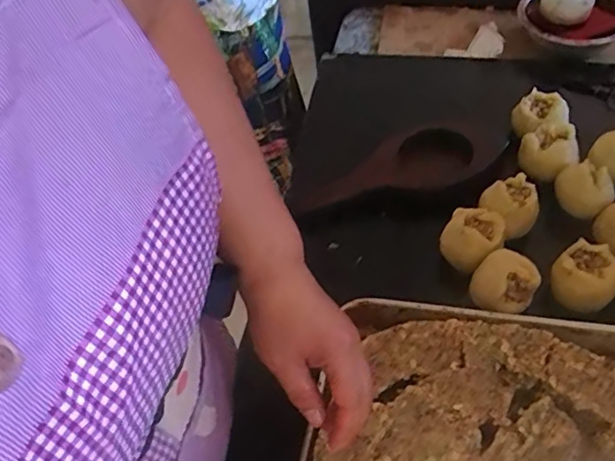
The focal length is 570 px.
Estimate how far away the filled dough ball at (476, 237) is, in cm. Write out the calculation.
Edge pixels: (469, 208), (469, 275)
Actual size ~ 8.1 cm
Size in pixels = 275 - 208 = 67 px
Distance from the camera = focal length * actual size / size in pixels = 570 * 8.1 / 67 = 68.9 cm
